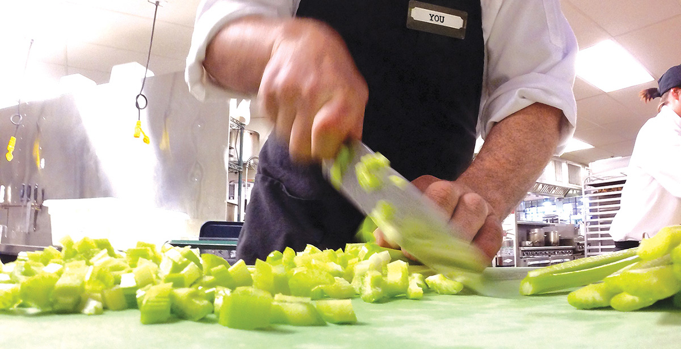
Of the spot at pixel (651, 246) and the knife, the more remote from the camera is the knife.
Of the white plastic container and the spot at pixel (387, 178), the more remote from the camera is the white plastic container.
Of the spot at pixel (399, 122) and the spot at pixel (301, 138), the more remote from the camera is the spot at pixel (399, 122).
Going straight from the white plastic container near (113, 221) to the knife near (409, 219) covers 1371 mm.
